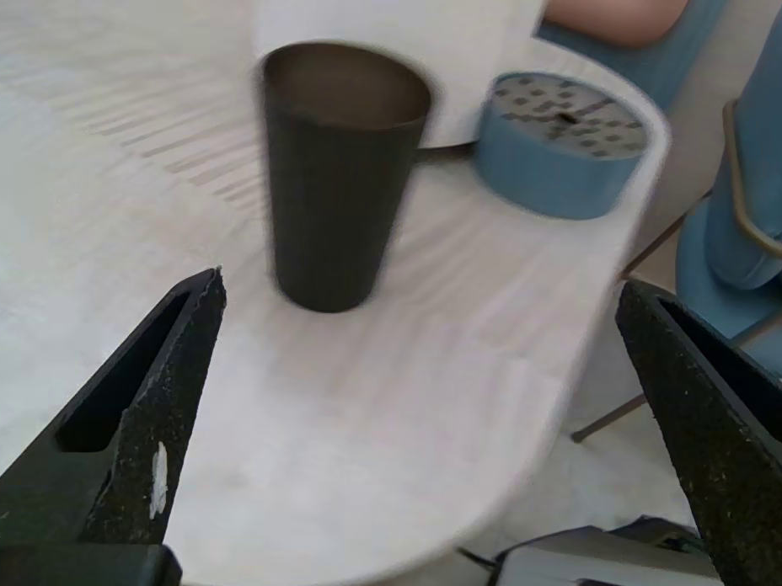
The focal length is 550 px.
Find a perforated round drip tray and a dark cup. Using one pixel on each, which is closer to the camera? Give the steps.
Perforated round drip tray: pixel (564, 112), depth: about 40.1 cm
Dark cup: pixel (347, 102), depth: about 25.9 cm
Comparison: 25.9 < 40.1
Answer: dark cup
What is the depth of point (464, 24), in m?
0.337
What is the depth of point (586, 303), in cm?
32.6
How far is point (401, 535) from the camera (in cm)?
21.3
